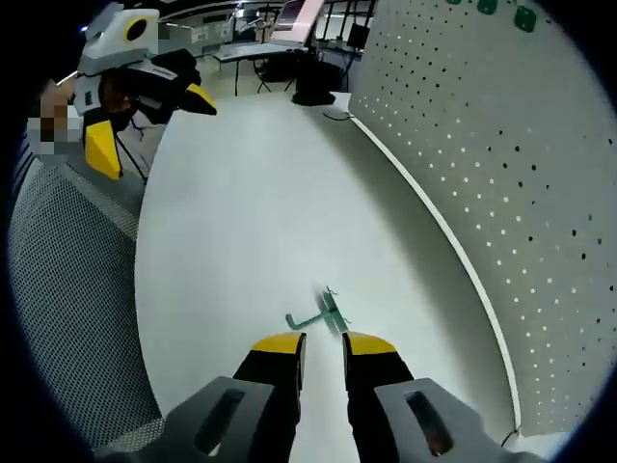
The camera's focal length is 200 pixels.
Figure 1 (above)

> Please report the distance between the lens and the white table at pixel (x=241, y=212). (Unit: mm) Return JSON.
{"answer_mm": 205}
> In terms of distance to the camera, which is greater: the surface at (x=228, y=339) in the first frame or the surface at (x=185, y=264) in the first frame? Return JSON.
{"answer": "surface at (x=185, y=264) in the first frame"}
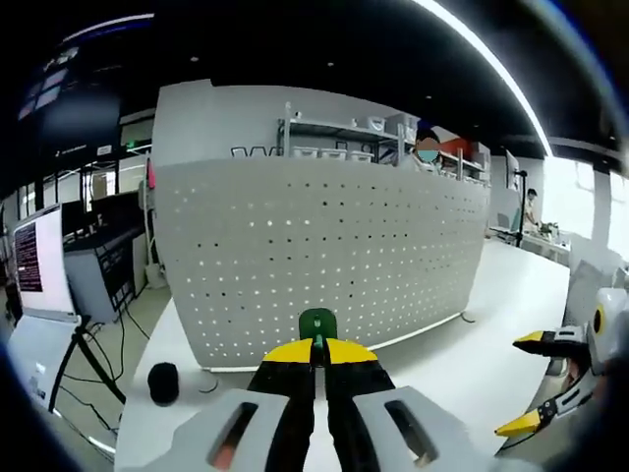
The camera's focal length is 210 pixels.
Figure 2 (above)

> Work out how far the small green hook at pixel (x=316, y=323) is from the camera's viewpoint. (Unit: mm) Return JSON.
{"answer_mm": 127}
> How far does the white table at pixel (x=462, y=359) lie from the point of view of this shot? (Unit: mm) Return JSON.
{"answer_mm": 325}
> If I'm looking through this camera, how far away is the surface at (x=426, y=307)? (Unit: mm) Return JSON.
{"answer_mm": 422}
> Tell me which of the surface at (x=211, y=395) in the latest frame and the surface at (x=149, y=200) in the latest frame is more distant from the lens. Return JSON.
{"answer": "surface at (x=149, y=200) in the latest frame"}
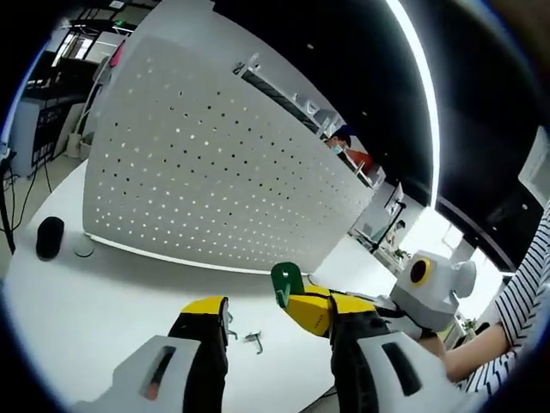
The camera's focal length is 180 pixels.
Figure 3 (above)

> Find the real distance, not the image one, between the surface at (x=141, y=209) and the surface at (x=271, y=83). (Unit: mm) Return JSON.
{"answer_mm": 2320}
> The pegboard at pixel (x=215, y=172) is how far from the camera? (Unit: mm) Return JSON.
{"answer_mm": 290}
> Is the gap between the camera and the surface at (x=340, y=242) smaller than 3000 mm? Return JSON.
{"answer": true}
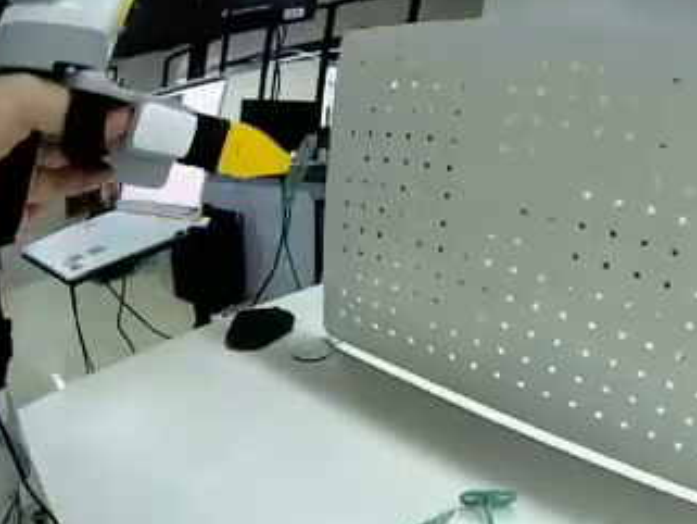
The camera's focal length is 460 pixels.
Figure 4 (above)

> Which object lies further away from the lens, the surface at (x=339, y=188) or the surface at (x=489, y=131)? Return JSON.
{"answer": "surface at (x=339, y=188)"}
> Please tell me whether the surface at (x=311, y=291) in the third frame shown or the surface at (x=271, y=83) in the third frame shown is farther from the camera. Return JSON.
{"answer": "surface at (x=271, y=83) in the third frame shown"}
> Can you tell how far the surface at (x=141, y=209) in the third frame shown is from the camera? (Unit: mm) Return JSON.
{"answer_mm": 255}
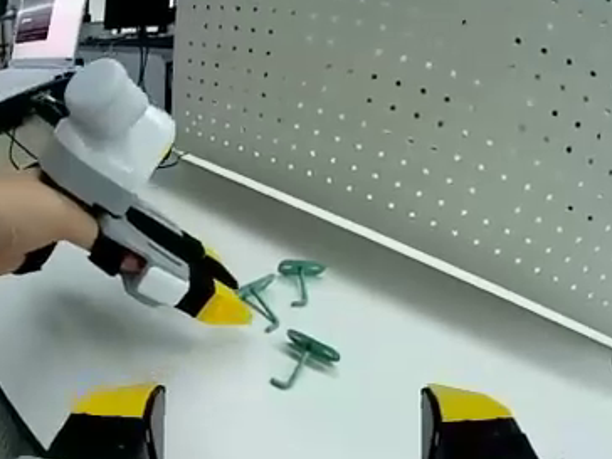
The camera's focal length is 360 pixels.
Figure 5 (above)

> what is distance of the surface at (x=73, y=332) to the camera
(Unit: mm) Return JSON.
{"answer_mm": 231}
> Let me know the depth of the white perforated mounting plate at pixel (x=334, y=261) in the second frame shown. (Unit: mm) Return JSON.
{"answer_mm": 320}
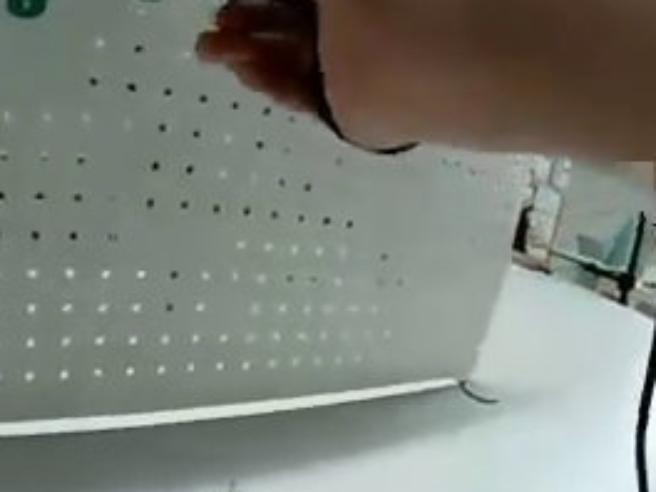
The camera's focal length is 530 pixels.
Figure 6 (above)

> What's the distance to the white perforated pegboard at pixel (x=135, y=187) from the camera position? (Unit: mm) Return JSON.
{"answer_mm": 337}
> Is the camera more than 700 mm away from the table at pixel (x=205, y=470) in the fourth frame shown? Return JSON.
{"answer": false}
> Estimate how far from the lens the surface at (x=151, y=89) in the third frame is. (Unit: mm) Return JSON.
{"answer_mm": 168}
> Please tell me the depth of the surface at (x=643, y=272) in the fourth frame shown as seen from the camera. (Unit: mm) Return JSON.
{"answer_mm": 289}
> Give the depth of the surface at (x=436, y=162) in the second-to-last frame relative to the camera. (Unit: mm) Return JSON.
{"answer_mm": 336}
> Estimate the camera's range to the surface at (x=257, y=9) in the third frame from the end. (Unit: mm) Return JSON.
{"answer_mm": 592}
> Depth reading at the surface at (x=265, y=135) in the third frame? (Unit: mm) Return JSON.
{"answer_mm": 294}
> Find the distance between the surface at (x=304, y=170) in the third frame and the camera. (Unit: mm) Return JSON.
{"answer_mm": 374}
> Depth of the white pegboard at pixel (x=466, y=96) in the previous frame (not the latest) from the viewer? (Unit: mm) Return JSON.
{"answer_mm": 292}
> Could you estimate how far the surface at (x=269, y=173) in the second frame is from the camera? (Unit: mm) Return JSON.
{"answer_mm": 259}
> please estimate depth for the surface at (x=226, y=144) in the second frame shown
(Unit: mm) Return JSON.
{"answer_mm": 2287}
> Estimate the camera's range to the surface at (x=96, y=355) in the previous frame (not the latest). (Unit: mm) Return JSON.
{"answer_mm": 221}
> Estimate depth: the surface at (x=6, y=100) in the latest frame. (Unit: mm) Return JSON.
{"answer_mm": 270}
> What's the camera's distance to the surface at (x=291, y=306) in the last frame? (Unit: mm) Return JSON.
{"answer_mm": 443}
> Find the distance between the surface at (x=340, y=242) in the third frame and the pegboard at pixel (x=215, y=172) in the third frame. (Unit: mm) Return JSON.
{"answer_mm": 1335}
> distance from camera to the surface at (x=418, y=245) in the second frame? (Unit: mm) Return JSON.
{"answer_mm": 363}
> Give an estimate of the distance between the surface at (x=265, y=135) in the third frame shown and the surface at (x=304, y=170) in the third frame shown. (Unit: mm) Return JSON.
{"answer_mm": 121}
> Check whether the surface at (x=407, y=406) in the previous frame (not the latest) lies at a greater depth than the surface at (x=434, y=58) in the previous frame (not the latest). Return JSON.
{"answer": false}
